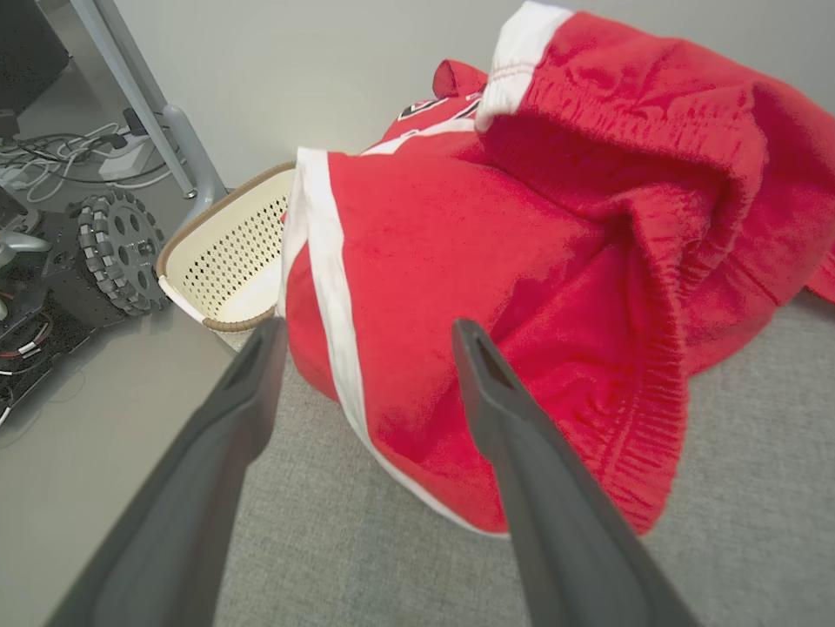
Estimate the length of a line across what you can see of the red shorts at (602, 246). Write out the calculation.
True span: about 16.6 cm
Opposite edges: (353, 427), (808, 98)
Apparent span = sqrt((808 - 353)^2 + (427 - 98)^2) = 561 px
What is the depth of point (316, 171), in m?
0.178
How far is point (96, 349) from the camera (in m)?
0.705
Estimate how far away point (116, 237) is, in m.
0.645
